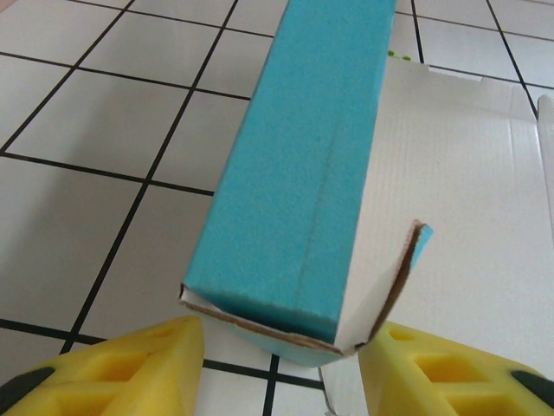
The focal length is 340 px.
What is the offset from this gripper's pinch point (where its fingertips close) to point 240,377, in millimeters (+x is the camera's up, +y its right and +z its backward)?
(-46, -18, -70)

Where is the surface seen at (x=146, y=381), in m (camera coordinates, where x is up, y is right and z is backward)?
(-0.031, -0.023, -0.061)

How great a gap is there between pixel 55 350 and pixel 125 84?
0.203 m

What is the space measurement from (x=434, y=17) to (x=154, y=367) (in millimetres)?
465

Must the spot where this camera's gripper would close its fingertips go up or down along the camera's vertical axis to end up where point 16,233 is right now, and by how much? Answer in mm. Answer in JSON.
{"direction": "up", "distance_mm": 21}

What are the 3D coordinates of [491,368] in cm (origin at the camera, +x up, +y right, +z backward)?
(-3.0, 4.1, -6.4)

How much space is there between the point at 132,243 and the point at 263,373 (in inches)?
4.04

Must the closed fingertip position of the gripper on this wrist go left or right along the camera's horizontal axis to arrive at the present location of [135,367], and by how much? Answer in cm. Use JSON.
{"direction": "left", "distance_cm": 3.1}

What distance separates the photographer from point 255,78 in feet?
0.972

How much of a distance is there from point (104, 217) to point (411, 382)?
0.638 feet

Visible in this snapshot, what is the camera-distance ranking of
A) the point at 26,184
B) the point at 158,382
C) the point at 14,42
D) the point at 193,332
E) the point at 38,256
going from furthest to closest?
1. the point at 14,42
2. the point at 26,184
3. the point at 38,256
4. the point at 193,332
5. the point at 158,382

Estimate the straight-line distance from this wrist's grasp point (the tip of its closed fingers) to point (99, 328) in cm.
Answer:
12.0

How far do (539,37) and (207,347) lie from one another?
483 mm

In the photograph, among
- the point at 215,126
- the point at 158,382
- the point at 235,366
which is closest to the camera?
the point at 158,382

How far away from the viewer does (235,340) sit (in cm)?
17.3

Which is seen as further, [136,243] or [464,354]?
[136,243]

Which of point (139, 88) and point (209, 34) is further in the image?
point (209, 34)

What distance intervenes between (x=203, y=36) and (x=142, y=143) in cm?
14.7

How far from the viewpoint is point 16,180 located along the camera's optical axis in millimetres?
213

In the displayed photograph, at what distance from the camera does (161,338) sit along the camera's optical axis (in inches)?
3.10

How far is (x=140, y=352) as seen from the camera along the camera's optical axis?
0.233ft

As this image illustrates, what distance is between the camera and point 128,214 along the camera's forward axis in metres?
0.208

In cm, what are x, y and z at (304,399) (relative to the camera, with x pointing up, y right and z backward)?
(-8.9, 1.4, -16.1)

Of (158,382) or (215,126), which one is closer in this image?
(158,382)

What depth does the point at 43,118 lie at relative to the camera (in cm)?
24.5

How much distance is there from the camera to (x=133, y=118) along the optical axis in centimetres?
25.4

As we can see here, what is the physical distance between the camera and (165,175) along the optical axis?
0.746 feet
